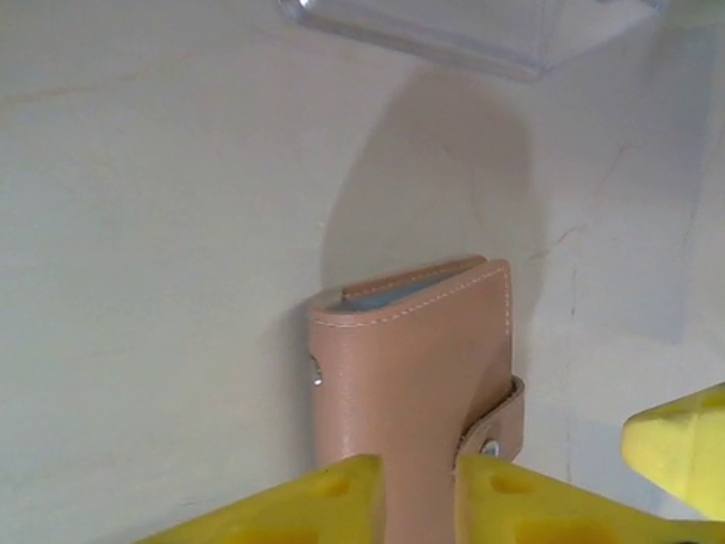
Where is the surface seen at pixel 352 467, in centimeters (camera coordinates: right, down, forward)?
(-0.1, 2.7, 8.6)

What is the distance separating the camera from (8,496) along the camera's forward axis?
113 millimetres

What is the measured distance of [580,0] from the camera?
0.22 metres

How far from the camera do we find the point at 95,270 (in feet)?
0.39

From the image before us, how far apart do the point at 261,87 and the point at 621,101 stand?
18.1 cm

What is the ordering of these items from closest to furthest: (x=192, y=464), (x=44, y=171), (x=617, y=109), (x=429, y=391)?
(x=44, y=171)
(x=192, y=464)
(x=429, y=391)
(x=617, y=109)

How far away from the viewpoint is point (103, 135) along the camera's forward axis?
0.376 ft

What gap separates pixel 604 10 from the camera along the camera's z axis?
23.2 centimetres

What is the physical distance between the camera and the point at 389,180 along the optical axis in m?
0.17

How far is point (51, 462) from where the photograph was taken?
117mm

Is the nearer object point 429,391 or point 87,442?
point 87,442

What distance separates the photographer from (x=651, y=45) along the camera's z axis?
26.5 cm

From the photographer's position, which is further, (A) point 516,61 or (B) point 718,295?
(B) point 718,295

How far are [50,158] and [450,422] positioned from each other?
114 millimetres

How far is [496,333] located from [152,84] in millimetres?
114

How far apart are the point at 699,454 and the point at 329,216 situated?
0.415 ft

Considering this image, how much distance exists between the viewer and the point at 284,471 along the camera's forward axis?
0.508 feet

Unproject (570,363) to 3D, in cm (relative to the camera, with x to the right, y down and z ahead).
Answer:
(8.8, 3.9, 25.3)

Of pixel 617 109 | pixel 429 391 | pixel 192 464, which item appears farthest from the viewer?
pixel 617 109

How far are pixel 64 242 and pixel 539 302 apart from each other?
168 mm

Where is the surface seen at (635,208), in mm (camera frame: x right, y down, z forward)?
(129, -30, 276)

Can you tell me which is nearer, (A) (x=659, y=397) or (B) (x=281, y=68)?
(B) (x=281, y=68)

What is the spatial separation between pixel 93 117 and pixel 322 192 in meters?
0.06
